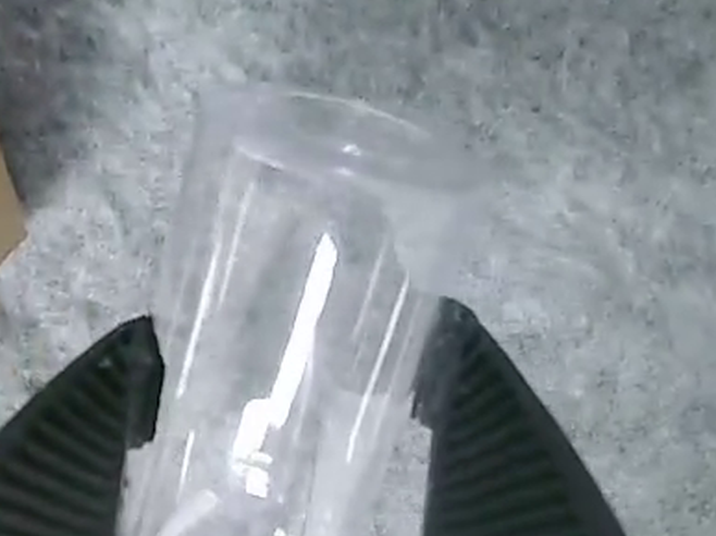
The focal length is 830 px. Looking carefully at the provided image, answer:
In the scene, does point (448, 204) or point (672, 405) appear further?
point (672, 405)

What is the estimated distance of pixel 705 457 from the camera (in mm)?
187

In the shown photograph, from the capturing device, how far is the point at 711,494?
19.1cm

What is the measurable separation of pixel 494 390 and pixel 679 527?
0.105 meters

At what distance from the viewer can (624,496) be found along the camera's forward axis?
0.191 m

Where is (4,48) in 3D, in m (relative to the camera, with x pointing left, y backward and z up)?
(0.065, -0.148, 0.040)

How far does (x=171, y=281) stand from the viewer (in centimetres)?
16.7

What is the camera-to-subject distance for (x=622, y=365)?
17.7 cm

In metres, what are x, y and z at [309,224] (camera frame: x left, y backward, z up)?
(0.008, -0.143, 0.007)

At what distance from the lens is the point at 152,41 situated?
148mm

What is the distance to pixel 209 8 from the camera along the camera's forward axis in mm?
146

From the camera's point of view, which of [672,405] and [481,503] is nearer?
[481,503]

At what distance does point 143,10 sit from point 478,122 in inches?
2.54

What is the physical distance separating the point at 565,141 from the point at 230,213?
0.210 ft

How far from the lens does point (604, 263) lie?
167 mm

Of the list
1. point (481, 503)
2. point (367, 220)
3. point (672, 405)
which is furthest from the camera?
point (672, 405)

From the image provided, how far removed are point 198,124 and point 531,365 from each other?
84 mm

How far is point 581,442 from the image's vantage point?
0.185 m

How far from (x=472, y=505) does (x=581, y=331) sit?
0.276 feet

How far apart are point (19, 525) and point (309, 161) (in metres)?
0.073

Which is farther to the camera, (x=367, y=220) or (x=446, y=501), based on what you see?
(x=367, y=220)

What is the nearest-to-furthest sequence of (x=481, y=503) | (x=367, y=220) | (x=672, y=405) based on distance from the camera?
1. (x=481, y=503)
2. (x=367, y=220)
3. (x=672, y=405)

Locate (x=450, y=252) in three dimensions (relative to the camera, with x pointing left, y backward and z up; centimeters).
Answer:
(-1.8, -16.6, 0.3)
